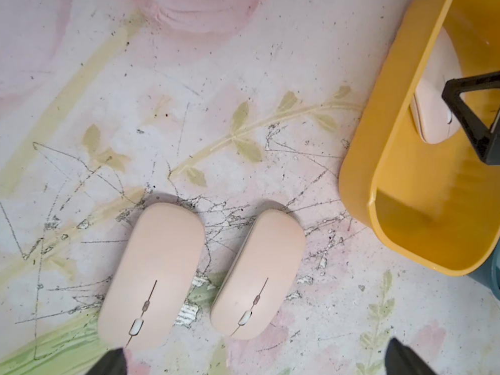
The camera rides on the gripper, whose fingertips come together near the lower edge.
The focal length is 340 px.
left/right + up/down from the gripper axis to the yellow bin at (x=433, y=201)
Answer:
19.0 centimetres right, 9.8 centimetres down
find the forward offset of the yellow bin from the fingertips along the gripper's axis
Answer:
25.4 centimetres
